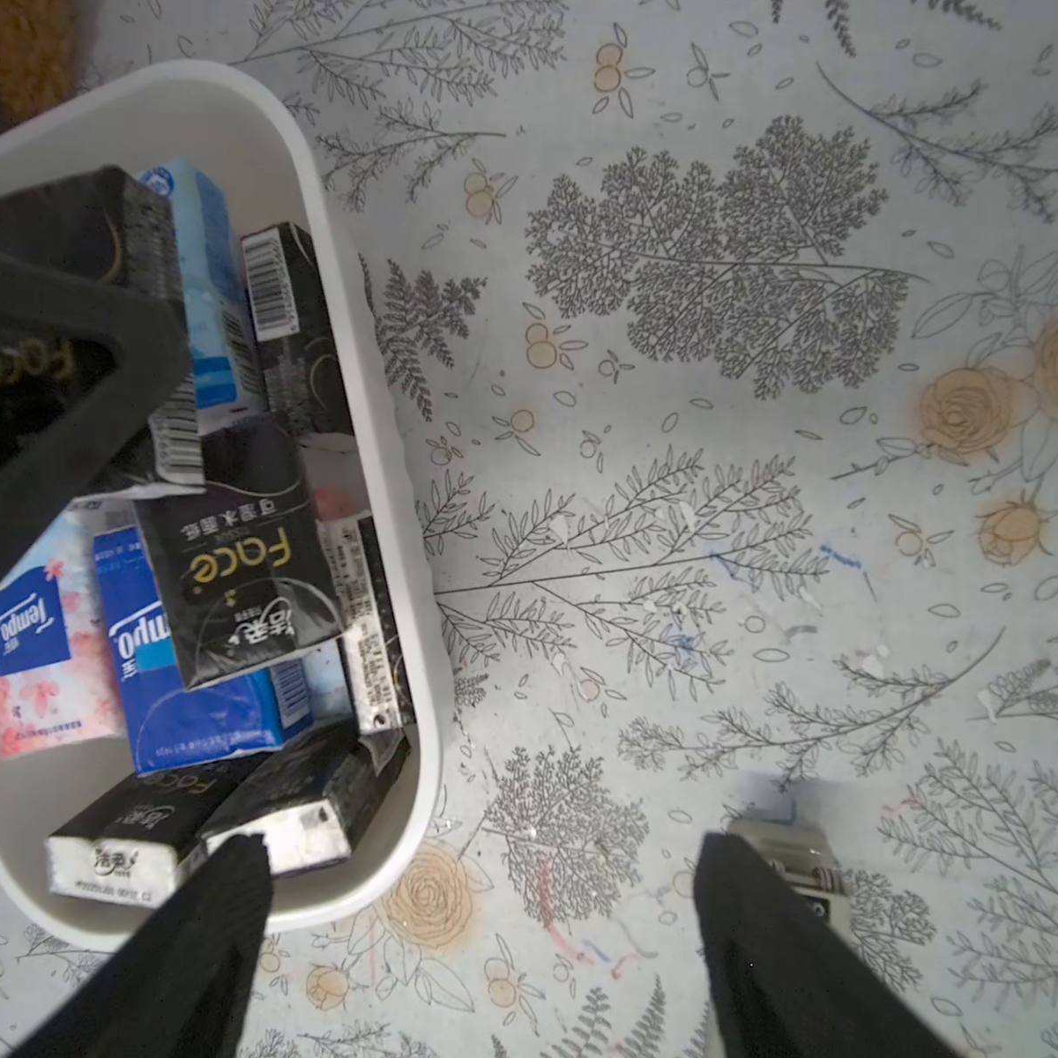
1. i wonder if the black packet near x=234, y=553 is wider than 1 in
Yes
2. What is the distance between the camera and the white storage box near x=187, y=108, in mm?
The depth is 181 mm.
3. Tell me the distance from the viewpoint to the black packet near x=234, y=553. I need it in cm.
16.2 cm.
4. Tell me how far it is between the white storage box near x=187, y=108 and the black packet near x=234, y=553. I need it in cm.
The distance is about 12.9 cm.
